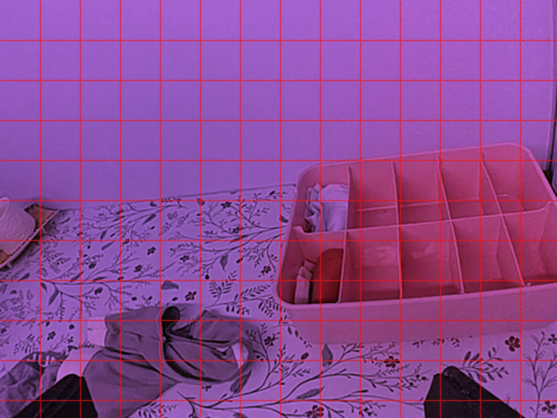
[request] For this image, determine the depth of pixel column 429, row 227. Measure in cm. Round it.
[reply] 42
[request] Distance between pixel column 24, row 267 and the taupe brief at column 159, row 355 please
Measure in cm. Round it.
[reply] 47
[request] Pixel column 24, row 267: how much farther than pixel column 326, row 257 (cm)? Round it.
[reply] 24
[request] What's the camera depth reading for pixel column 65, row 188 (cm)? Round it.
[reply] 78
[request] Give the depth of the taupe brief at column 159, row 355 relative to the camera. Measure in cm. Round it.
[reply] 41
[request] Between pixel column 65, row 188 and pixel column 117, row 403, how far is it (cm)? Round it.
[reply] 55
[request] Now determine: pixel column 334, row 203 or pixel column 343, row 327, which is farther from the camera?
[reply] pixel column 334, row 203
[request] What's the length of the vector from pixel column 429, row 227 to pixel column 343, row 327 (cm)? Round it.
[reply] 14
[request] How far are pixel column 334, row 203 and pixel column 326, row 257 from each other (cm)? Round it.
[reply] 9
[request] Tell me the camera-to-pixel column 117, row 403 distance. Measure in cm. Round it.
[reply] 38
